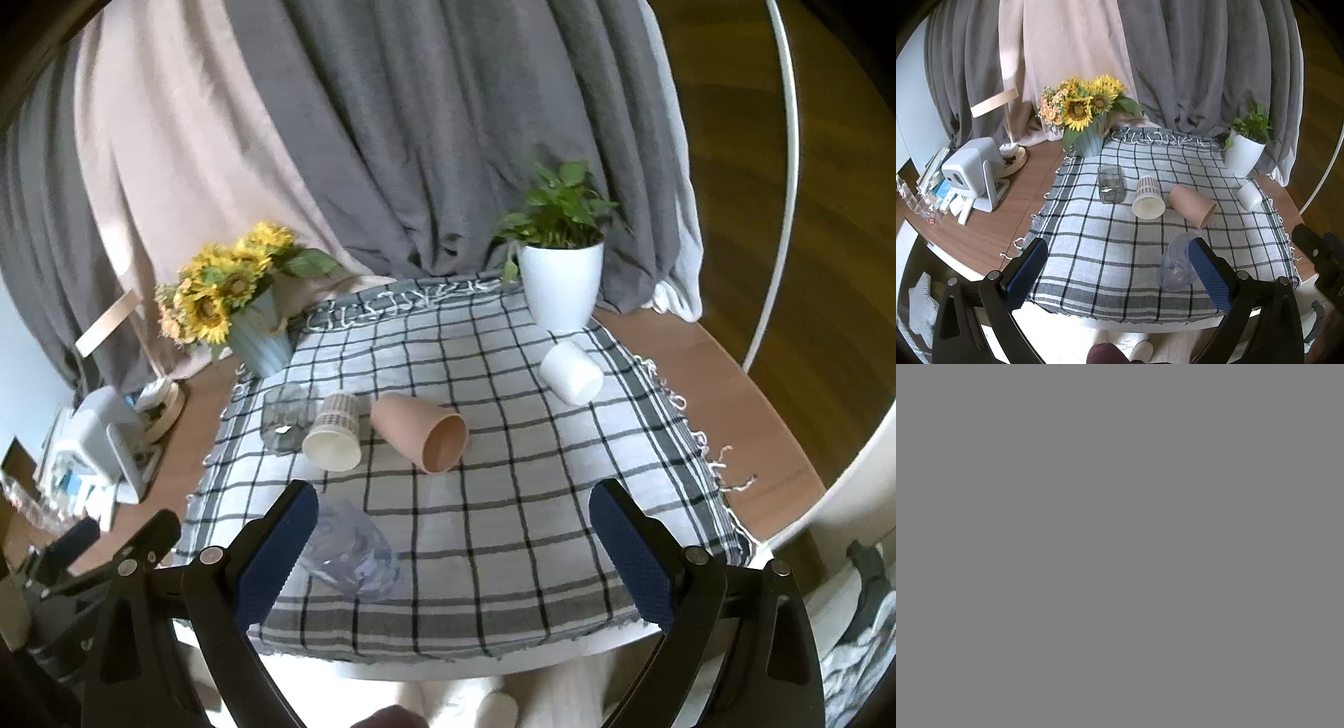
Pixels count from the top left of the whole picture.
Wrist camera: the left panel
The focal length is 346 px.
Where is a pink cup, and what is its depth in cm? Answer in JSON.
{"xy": [421, 431], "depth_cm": 35.9}
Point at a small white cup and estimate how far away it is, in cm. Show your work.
Location: (571, 373)
Edge pixels: (552, 391), (589, 358)
Span in the image = √((589 − 552)² + (391 − 358)²) = 50 px
Physical span ≈ 6.3 cm
Depth = focal length × physical span ÷ span in the image = 346 × 6.3 ÷ 50 = 43.6 cm
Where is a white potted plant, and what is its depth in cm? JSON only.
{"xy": [561, 280], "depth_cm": 48.4}
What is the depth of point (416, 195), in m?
0.55
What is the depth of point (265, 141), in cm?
46.8
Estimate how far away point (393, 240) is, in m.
0.61
